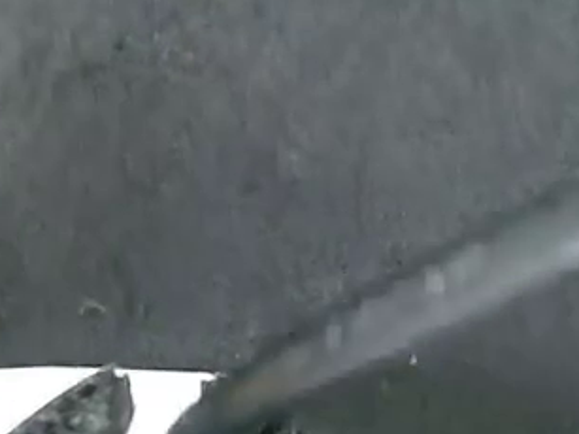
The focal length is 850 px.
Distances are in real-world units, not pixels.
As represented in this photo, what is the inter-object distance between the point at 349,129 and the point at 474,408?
0.175ft

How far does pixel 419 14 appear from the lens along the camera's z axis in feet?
0.500

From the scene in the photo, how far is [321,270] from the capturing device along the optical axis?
0.497 ft

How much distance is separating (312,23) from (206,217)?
0.125 ft

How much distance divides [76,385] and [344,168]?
0.199 feet

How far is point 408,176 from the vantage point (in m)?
0.152

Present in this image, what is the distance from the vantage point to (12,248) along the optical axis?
0.498 feet

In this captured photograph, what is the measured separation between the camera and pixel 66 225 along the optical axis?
15.2 centimetres

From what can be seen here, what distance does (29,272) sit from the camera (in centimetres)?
15.2

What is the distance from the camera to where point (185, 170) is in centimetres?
15.2

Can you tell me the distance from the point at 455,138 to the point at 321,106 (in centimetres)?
2.4

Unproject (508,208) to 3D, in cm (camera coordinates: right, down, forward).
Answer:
(3.7, -0.1, 15.1)

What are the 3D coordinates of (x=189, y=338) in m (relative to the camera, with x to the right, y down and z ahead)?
(-0.018, 0.022, 0.151)

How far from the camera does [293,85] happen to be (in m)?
0.152

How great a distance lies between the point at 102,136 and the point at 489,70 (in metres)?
0.068

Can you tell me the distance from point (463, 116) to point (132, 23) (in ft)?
0.195

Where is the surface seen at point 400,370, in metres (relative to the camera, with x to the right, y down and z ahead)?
(0.020, 0.027, 0.151)

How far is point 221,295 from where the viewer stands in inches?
5.96
